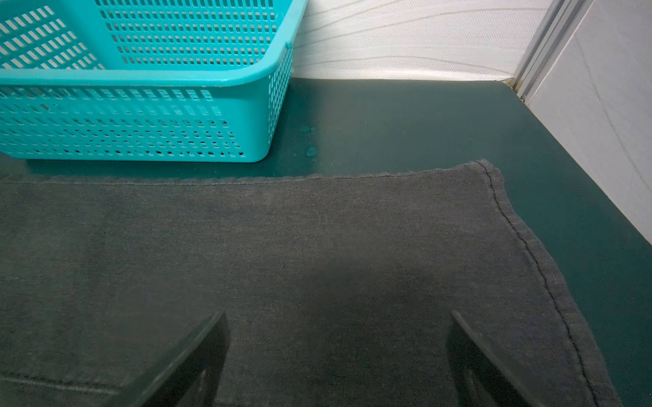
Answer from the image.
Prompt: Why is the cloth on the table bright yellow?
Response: It isn't yellow; it's dark grey.

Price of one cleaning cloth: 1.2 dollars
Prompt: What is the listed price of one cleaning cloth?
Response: 1.2 dollars

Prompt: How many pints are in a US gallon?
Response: There are 8 US pints in a US gallon.

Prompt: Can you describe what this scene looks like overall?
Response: A dark grey cloth with stitched edges is spread over a dark green surface, with a turquoise perforated plastic basket behind it. Pale panels stand at the back and on the right. Two dark gripper fingers reach in from the bottom of the view.

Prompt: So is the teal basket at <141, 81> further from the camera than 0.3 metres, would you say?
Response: no

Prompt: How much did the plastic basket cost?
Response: The photo doesn't show what the basket cost, so I can't tell.

